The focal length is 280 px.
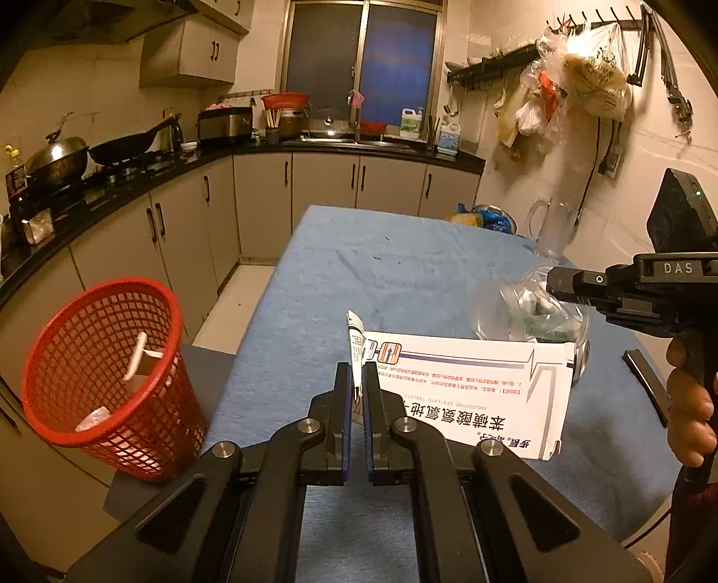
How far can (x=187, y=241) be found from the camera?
1.015 m

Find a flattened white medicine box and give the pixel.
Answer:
[471, 395]

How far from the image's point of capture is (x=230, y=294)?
1475 millimetres

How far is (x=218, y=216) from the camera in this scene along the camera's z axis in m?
1.280

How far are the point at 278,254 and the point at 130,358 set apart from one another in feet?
4.878

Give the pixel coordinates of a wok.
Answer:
[130, 148]

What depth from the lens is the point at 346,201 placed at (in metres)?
1.479

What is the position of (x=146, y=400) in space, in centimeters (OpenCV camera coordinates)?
(-14.7, 7.0, 14.2)

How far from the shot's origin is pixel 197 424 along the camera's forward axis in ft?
0.870

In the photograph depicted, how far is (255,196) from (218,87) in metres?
1.073

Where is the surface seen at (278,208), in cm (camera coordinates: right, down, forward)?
(-45.5, -52.9, 150.1)

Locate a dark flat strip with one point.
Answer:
[646,386]

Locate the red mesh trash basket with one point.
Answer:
(103, 372)

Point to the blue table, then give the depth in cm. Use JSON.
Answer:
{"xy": [359, 269], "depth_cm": 40.4}

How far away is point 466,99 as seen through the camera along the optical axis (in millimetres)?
1390

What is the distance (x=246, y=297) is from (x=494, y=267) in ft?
4.404

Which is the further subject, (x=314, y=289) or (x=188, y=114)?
(x=188, y=114)

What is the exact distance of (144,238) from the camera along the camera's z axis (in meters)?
0.716

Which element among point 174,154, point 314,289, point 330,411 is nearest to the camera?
point 330,411

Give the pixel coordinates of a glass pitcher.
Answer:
[552,229]

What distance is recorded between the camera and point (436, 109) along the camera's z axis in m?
1.549

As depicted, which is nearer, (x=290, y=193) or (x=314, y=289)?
(x=314, y=289)

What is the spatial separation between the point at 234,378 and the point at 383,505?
0.165 meters
